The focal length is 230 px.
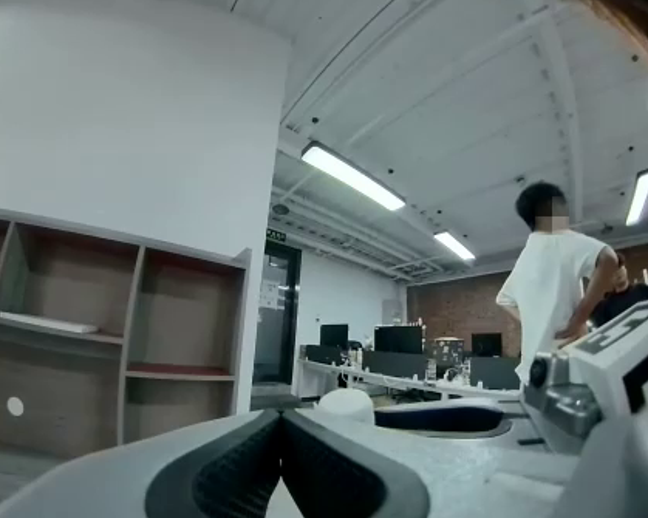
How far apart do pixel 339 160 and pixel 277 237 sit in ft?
5.515

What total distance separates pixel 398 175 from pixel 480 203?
4.387ft

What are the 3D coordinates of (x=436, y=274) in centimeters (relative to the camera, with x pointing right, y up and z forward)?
(260.3, -30.4, 528.6)

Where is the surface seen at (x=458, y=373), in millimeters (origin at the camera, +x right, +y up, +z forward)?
(1360, -1061, 2025)

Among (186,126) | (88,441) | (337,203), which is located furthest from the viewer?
(337,203)

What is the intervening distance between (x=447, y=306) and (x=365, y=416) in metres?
5.674

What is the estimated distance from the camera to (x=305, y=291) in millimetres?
4098

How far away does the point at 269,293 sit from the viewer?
3.870 m

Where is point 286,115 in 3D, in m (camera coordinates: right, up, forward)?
(-0.285, 1.277, 1.932)

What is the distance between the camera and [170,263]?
0.528 meters

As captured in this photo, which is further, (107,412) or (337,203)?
(337,203)

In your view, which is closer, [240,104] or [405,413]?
[405,413]

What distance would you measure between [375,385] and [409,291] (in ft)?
11.328

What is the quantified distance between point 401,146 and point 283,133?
1.144 meters

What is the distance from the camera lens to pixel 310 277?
13.876 feet

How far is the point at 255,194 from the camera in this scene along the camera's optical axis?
79.0 centimetres

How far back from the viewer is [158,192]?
571mm

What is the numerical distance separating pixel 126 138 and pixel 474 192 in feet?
11.301

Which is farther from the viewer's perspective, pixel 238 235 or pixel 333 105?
pixel 333 105

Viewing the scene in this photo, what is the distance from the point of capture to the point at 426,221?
138.42 inches

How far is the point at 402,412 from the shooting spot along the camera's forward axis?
0.452ft

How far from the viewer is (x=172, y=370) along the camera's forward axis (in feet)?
1.375

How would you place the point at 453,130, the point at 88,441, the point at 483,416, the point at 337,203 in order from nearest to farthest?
the point at 483,416 < the point at 88,441 < the point at 453,130 < the point at 337,203
